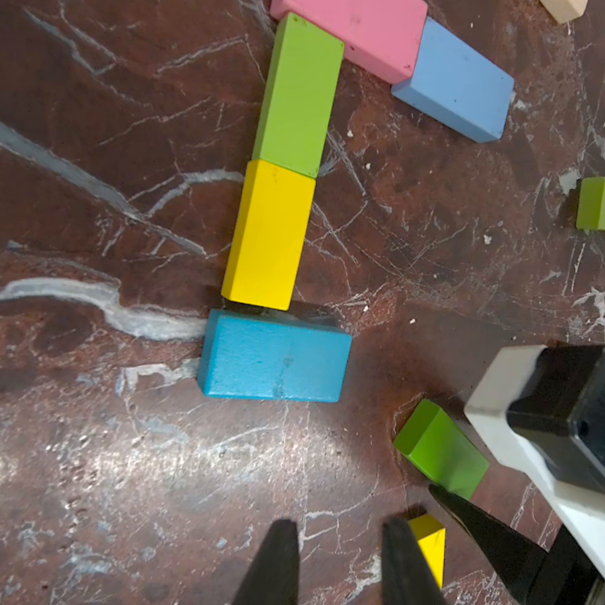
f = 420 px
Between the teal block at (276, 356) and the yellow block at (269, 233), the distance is 0.045 m.
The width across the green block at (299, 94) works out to 0.027 m.
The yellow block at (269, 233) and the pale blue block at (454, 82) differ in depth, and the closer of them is the yellow block.
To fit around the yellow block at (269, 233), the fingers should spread 0.027 m.
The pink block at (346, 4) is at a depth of 0.158 m.
